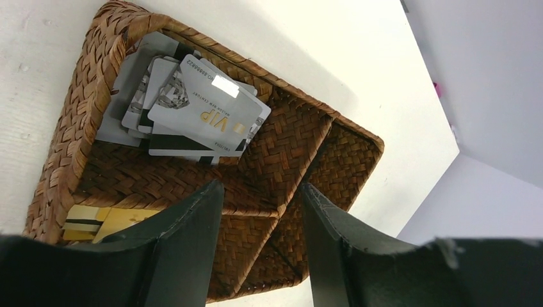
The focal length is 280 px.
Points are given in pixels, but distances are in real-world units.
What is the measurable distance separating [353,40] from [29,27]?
0.27 meters

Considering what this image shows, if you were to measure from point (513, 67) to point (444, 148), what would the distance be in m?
0.33

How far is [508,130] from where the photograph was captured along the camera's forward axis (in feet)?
1.50

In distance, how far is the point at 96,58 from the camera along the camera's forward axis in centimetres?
13.9

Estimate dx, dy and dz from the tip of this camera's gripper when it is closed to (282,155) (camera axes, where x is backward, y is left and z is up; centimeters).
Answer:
(-9.4, -1.6, 1.9)

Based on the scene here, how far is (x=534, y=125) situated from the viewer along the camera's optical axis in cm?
39.3

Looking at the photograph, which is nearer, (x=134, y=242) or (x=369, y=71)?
(x=134, y=242)

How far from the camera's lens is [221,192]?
0.15 m

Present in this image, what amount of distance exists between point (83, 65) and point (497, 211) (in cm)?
82.5

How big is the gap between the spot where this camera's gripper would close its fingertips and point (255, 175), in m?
0.12

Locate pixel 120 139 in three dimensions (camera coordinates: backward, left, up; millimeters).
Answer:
(-202, 110, 13)

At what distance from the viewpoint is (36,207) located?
0.18 metres

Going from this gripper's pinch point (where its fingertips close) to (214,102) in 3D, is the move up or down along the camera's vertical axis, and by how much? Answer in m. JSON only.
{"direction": "up", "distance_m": 0.060}

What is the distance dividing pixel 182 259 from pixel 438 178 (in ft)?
2.49

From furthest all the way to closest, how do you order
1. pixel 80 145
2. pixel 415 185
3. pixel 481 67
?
1. pixel 415 185
2. pixel 481 67
3. pixel 80 145

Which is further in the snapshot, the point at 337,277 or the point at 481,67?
the point at 481,67

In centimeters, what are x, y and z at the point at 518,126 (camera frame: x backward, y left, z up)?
(-42.3, -38.4, 4.7)

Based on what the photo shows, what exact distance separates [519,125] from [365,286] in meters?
0.52

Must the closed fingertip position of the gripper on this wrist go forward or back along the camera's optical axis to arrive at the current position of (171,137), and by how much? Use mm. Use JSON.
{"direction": "forward", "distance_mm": 63}

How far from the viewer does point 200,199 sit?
0.11 m

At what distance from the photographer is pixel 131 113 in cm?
19.0

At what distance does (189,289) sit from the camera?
9.4 centimetres

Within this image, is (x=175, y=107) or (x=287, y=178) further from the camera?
(x=287, y=178)

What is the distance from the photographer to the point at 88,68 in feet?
0.48

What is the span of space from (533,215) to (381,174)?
409mm

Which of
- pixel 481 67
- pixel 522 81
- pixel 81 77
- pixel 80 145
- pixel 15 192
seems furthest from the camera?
pixel 481 67

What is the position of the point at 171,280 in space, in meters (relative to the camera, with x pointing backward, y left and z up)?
(-0.077, 0.027, -0.034)
